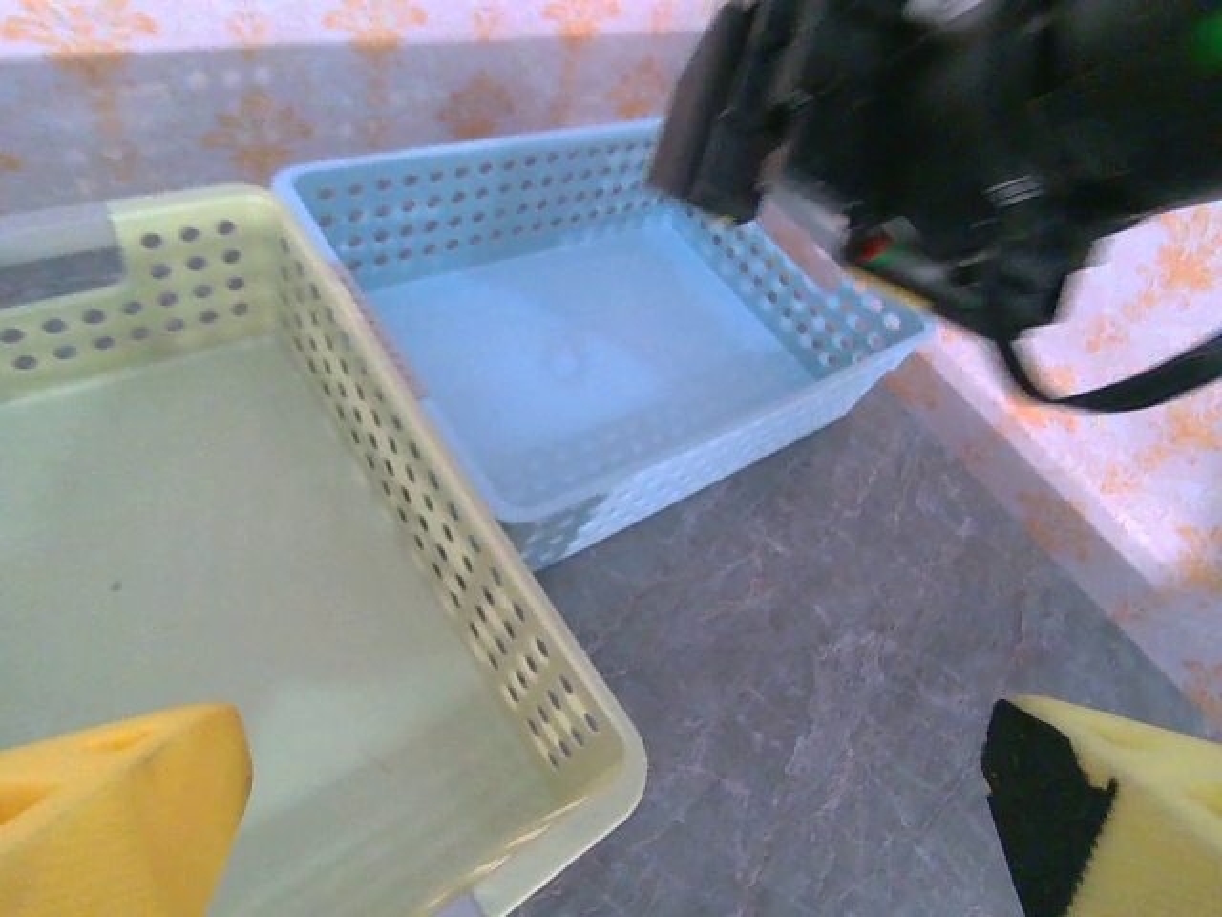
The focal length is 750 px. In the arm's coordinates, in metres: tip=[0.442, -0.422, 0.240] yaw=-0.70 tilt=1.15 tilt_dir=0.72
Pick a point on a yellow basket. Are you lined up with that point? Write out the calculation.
Yellow basket: at (210, 554)
Going straight down, the gripper lands at: (450, 900)
Gap right in the image ~ -0.105 m
Gap up in the image ~ 0.129 m
Image right, in the arm's axes = (cos(yaw), sin(yaw)) = (cos(-0.70), sin(-0.70)) = (0.765, -0.644)
Image up, in the arm's axes = (-sin(yaw), cos(yaw)) = (0.644, 0.765)
Move = gap right * image right + gap up * image up = -0.105 * (0.765, -0.644) + 0.129 * (0.644, 0.765) = (0.003, 0.166) m
New position = tip + move = (0.442, -0.422) + (0.003, 0.166) = (0.445, -0.256) m
Length of the move = sqrt(0.003**2 + 0.166**2) = 0.166 m
Lined up (within 0.02 m)? 0.166 >= 0.02, so no
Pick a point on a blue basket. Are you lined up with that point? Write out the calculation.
Blue basket: at (573, 363)
Going straight down, the gripper lands at: (450, 900)
Gap right in the image ~ 0.045 m
Gap up in the image ~ 0.281 m
Image right, in the arm's axes = (cos(yaw), sin(yaw)) = (cos(-0.70), sin(-0.70)) = (0.765, -0.644)
Image up, in the arm's axes = (-sin(yaw), cos(yaw)) = (0.644, 0.765)
Move = gap right * image right + gap up * image up = 0.045 * (0.765, -0.644) + 0.281 * (0.644, 0.765) = (0.215, 0.186) m
New position = tip + move = (0.442, -0.422) + (0.215, 0.186) = (0.657, -0.236) m
Length of the move = sqrt(0.215**2 + 0.186**2) = 0.284 m
Lined up (within 0.02 m)? 0.284 >= 0.02, so no
